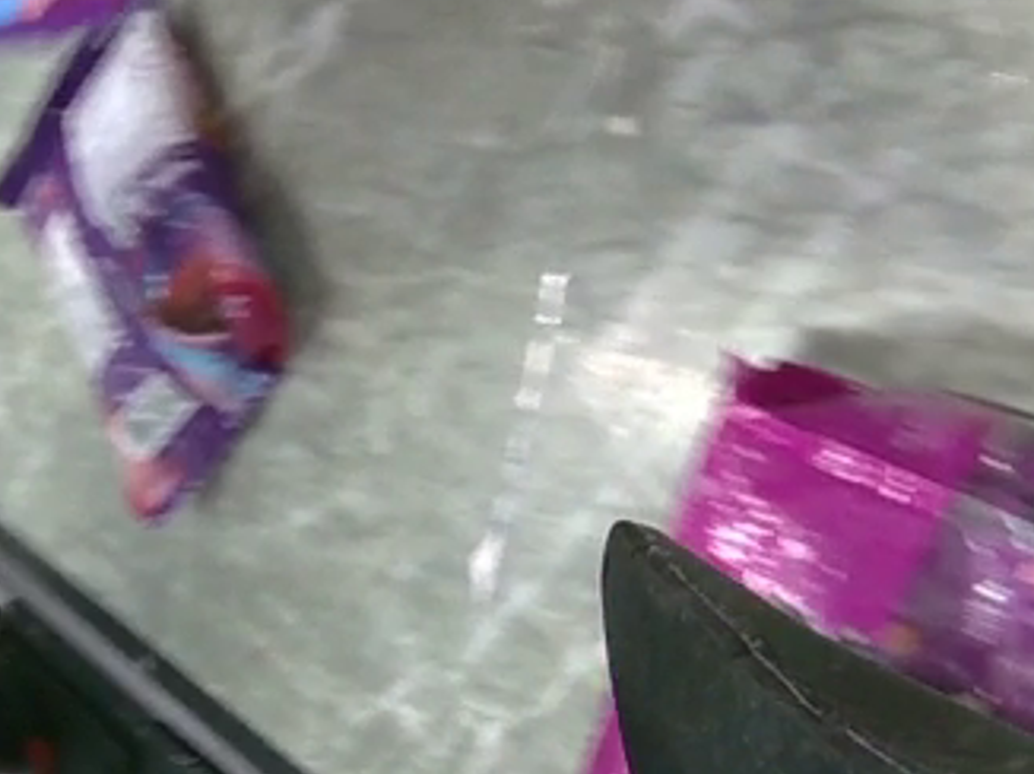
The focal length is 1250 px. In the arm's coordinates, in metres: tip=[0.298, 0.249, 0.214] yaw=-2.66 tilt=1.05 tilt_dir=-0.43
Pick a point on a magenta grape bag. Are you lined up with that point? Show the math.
Magenta grape bag: at (118, 185)
Spot straight below the gripper: (842, 433)
Offset right in the image ≈ -0.272 m
Offset up in the image ≈ 0.059 m
Image right, in the arm's axes = (cos(yaw), sin(yaw)) = (cos(-2.66), sin(-2.66)) = (-0.886, -0.463)
Image up, in the arm's axes = (-sin(yaw), cos(yaw)) = (0.463, -0.886)
Move = offset right * image right + offset up * image up = -0.272 * (-0.886, -0.463) + 0.059 * (0.463, -0.886) = (0.268, 0.074) m
New position = tip + move = (0.298, 0.249) + (0.268, 0.074) = (0.566, 0.323) m
Distance to move = sqrt(0.268^2 + 0.074^2) = 0.278 m
Lined up (within 0.02 m)? 0.278 >= 0.02, so no
